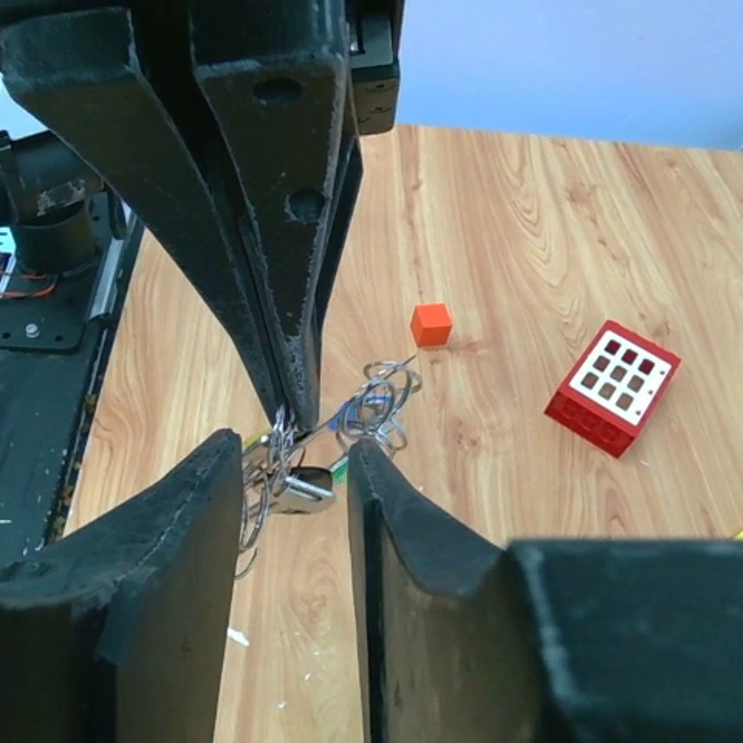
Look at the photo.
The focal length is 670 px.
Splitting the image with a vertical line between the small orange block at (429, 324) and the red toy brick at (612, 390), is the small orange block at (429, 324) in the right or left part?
left
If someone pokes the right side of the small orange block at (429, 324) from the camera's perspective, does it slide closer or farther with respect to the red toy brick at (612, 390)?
farther
